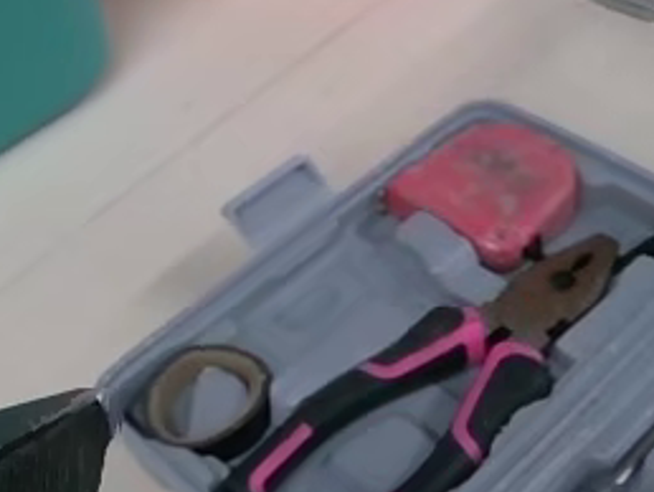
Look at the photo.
Prompt: If I crop a thin strip at a time from the left side, which of the tape roll or the pink tape measure stays in the picture longer?
Response: The pink tape measure.

Prompt: If a box is put right beside the pink tape measure on its right-hand side in the picture, is it horizontally closer to the tape roll than the pink tape measure is?
Response: No.

